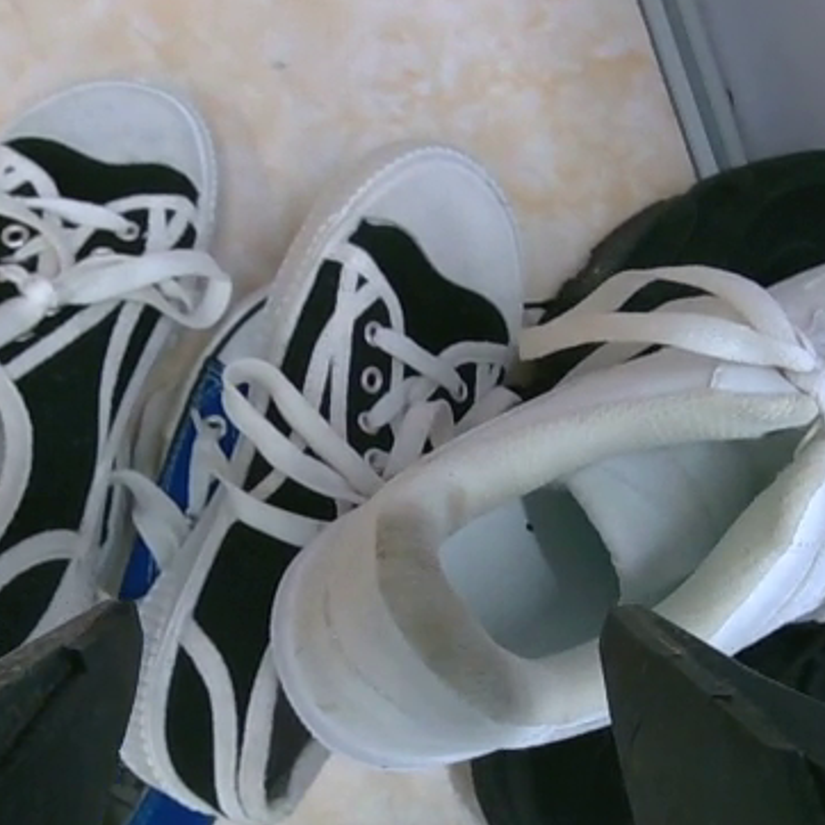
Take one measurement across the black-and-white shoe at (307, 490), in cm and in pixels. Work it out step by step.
Actual size ≈ 23.6 cm
Endpoints: (152, 783), (479, 166)
Size in the image = √((479 − 152)² + (783 − 166)²) = 698 px
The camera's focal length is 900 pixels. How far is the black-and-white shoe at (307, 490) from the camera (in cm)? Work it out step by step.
Distance from the camera = focal length × actual size / size in the image = 900 × 23.6 / 698 = 30.4 cm
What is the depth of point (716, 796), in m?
0.10
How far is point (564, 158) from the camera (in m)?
0.40
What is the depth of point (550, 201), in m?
0.40
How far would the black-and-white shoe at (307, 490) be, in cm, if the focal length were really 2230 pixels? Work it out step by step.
Distance from the camera = focal length × actual size / size in the image = 2230 × 23.6 / 698 = 75.4 cm
